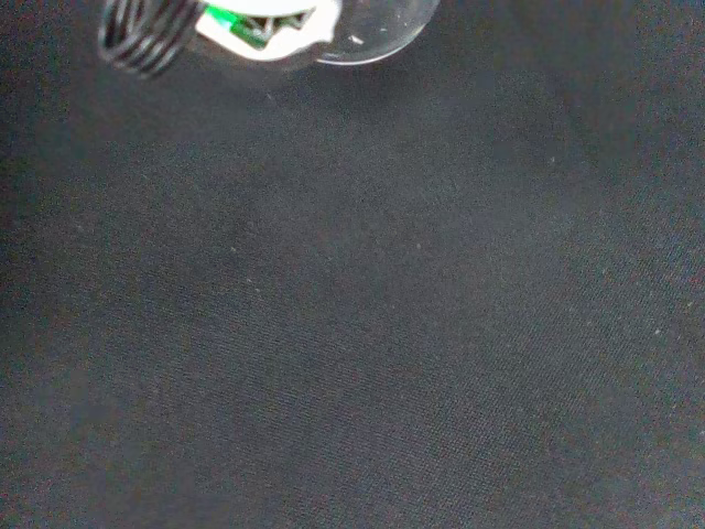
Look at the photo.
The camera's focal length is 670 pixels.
<question>Judge whether the surface at <542, 22> lies more than 4 inches away from the camera. (yes/no)</question>
<answer>yes</answer>
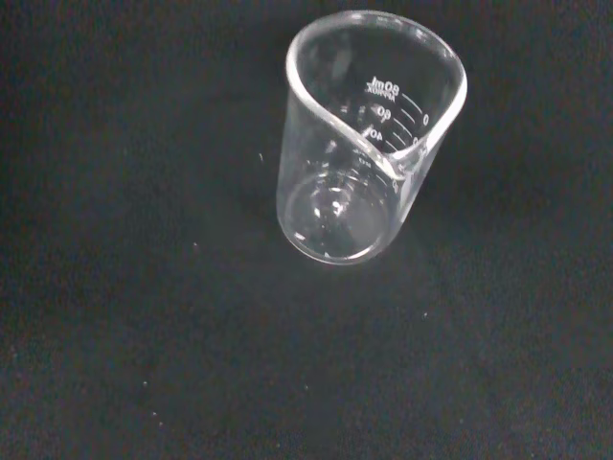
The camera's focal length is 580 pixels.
<question>Judge whether the surface at <44, 268> lies more than 10 inches away from the camera. (yes/no)</question>
<answer>no</answer>
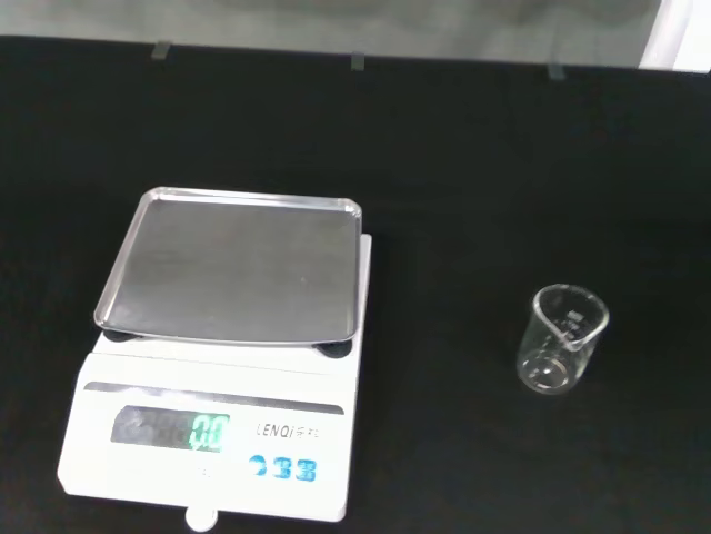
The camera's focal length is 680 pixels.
<question>Judge whether the surface at <352, 177> lies more than 40 inches away from the camera. (yes/no)</question>
<answer>no</answer>
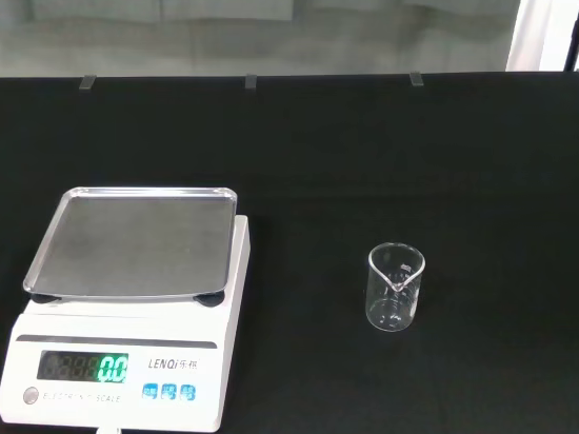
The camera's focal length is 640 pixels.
<question>Judge whether the surface at <0, 258> lies more than 50 inches away from the camera. (yes/no)</question>
<answer>no</answer>
